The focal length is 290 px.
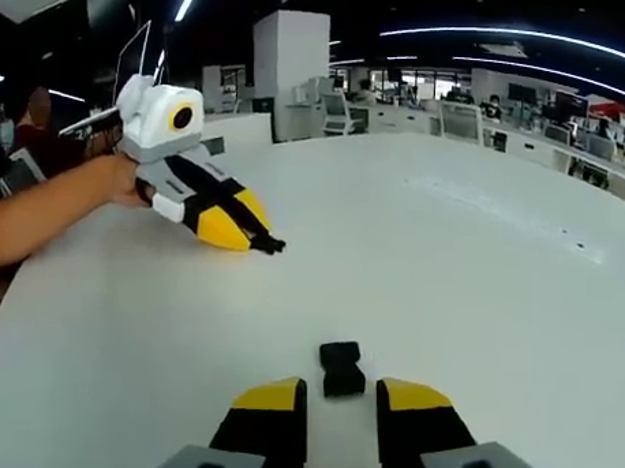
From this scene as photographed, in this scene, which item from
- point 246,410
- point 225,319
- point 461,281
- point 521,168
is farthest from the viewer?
point 521,168

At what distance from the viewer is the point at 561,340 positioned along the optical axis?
0.128 metres

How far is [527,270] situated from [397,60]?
5842 mm

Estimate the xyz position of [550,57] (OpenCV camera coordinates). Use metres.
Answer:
(3.747, -3.077, 2.834)

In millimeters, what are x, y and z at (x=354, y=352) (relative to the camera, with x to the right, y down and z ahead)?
(20, 60, 137)

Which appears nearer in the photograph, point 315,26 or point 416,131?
point 416,131

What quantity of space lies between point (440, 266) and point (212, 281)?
0.179m

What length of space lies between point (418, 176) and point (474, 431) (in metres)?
0.410

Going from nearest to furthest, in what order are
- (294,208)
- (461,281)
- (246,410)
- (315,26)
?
(246,410) < (461,281) < (294,208) < (315,26)

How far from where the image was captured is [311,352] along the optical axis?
147mm

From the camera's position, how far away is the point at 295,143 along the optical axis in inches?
28.75

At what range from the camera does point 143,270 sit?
225 mm

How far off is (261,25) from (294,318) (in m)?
5.448

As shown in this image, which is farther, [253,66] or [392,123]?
[253,66]

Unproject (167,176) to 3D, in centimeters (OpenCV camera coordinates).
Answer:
(-13.5, -5.4, 23.9)

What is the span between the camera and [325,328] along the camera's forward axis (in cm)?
16.4

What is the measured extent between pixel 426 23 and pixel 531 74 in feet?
6.593

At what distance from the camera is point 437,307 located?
0.172 metres

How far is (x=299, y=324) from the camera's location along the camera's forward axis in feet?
0.551

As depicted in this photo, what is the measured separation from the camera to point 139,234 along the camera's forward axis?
29.4 centimetres

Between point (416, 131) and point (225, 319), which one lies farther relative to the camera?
point (416, 131)

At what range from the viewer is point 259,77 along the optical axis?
4428mm

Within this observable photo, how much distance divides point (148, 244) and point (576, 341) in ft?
1.257
